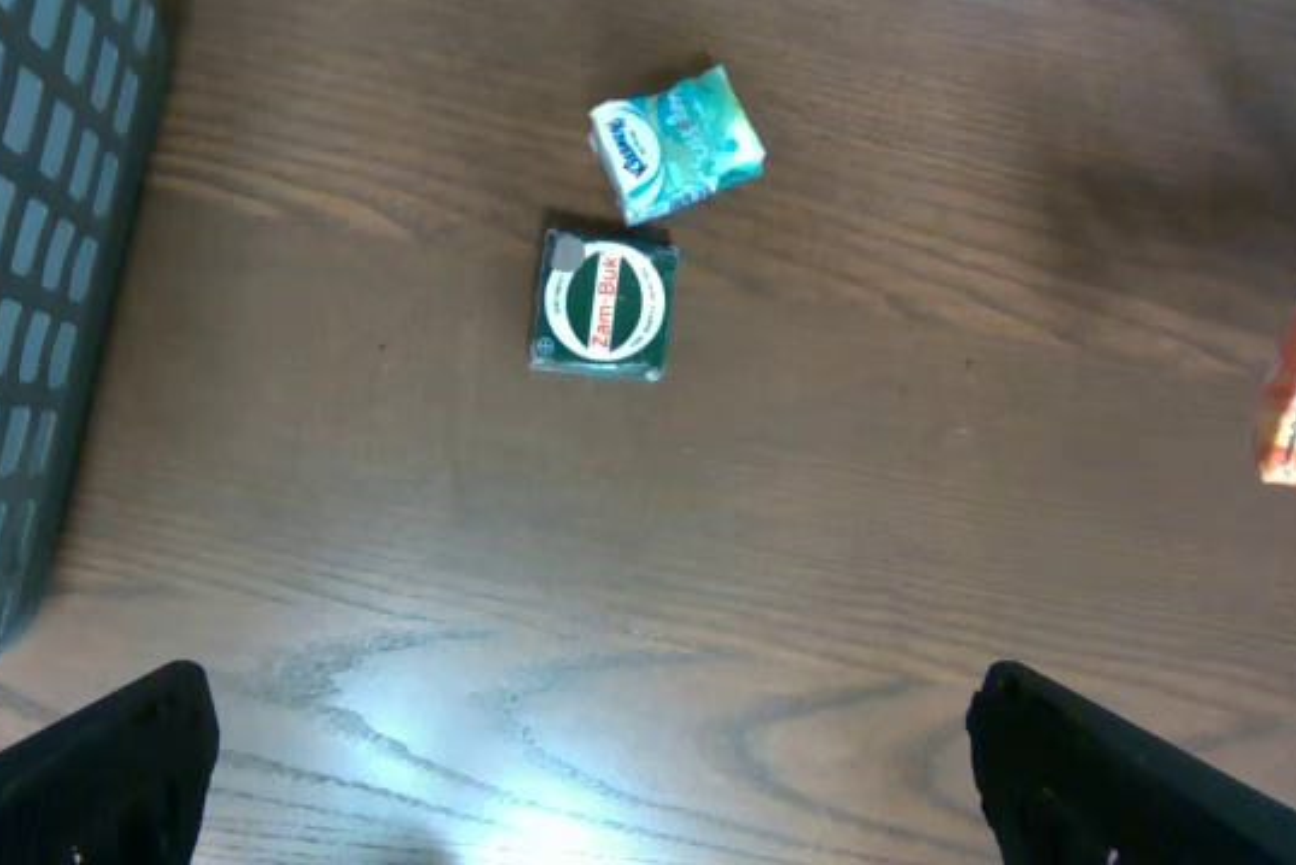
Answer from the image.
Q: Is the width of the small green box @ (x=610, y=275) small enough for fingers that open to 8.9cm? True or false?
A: true
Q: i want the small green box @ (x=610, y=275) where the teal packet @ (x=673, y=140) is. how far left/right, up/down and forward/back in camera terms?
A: right by 2.9cm / up by 6.1cm / back by 0.4cm
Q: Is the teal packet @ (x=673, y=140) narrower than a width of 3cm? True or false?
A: false
